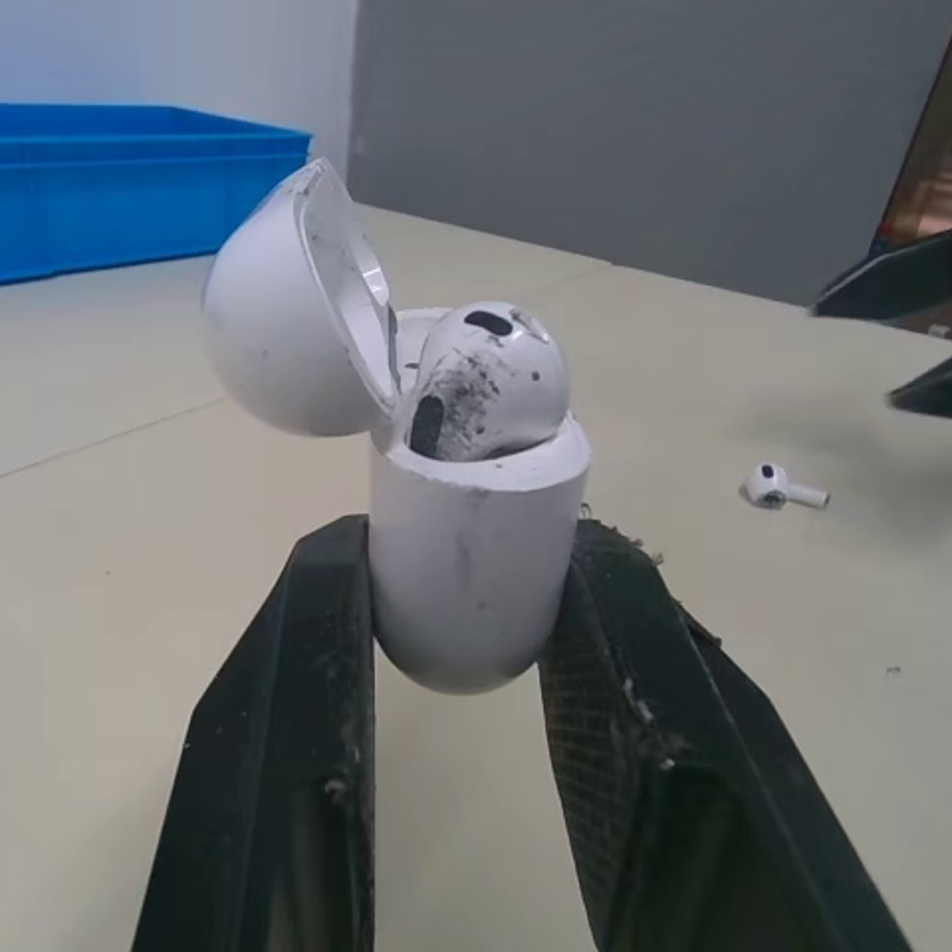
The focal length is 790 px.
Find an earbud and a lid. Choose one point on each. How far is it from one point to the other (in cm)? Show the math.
Earbud: pixel (492, 385), depth ≈ 6.8 cm
Lid: pixel (298, 316), depth ≈ 6.6 cm
Offset in the image plane ≈ 1.8 cm
Depth offset = 6.8 - 6.6 = 0.2 cm
Total distance = √(offset in the image plane² + depth offset²) = √(1.8² + 0.2²) = 1.8 cm
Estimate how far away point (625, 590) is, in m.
0.07
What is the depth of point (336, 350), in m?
0.07
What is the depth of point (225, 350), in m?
0.07
